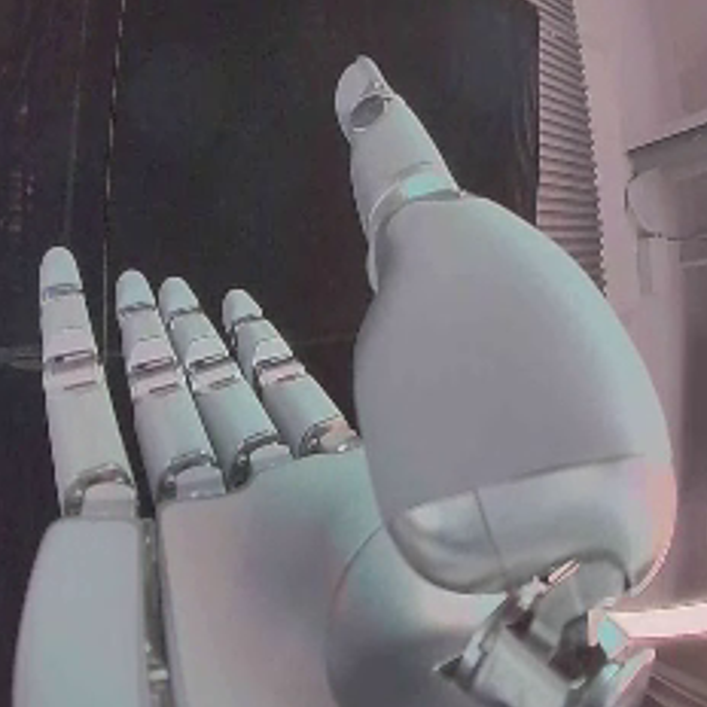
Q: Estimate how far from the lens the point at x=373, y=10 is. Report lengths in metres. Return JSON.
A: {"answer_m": 0.797}
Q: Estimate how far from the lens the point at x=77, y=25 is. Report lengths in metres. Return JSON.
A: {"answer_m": 0.556}
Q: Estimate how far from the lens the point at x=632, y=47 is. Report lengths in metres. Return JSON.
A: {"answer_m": 1.527}
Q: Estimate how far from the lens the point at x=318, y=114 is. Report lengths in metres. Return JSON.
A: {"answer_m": 0.791}
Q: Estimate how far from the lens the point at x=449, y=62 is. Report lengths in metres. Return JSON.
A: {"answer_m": 0.914}
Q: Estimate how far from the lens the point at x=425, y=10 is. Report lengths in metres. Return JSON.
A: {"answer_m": 0.858}
